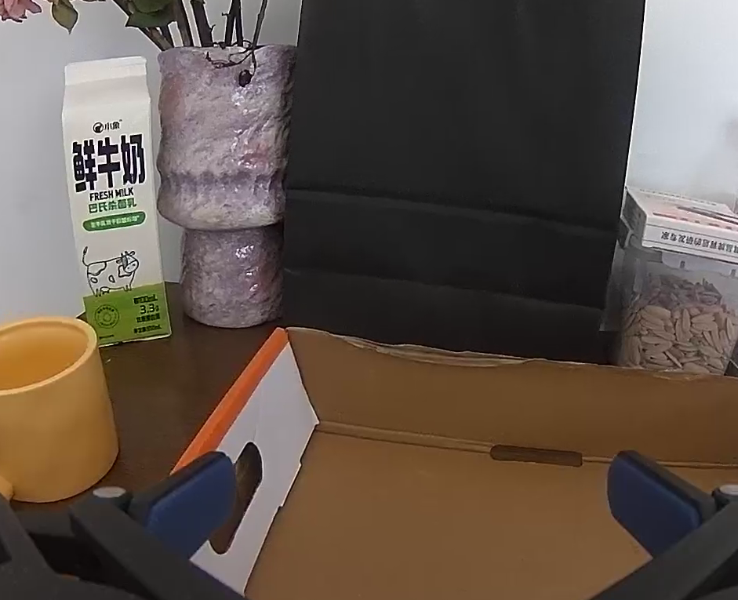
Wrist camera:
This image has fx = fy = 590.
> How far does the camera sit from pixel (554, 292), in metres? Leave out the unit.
0.424
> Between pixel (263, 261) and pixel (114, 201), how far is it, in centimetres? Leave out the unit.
13.8
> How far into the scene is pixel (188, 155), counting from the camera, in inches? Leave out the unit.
17.1
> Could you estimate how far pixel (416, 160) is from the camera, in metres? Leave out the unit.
0.419
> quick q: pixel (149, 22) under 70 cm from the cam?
yes
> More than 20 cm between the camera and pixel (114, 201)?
yes
